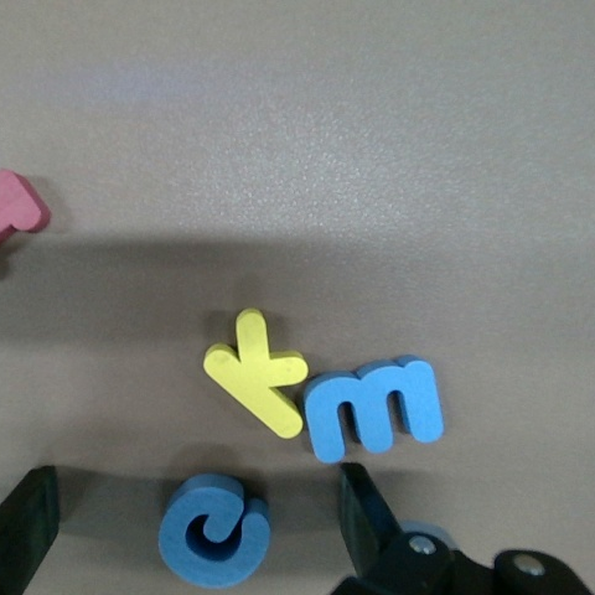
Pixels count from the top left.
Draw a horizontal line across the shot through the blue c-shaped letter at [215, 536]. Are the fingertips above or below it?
above

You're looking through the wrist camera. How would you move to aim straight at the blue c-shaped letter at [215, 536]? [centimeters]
right: 0.6 centimeters and down: 0.3 centimeters

